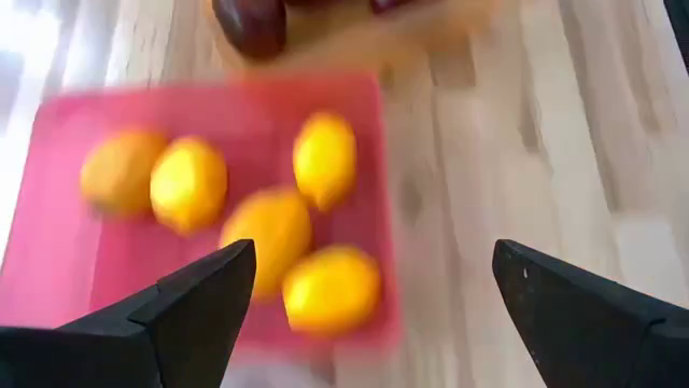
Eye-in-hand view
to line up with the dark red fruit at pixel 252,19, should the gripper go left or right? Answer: Left.
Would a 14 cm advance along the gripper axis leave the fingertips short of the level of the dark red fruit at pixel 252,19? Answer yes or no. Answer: Yes.
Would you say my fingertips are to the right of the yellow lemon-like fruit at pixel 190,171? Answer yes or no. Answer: Yes.
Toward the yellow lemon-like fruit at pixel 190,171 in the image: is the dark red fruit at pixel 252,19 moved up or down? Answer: Down.
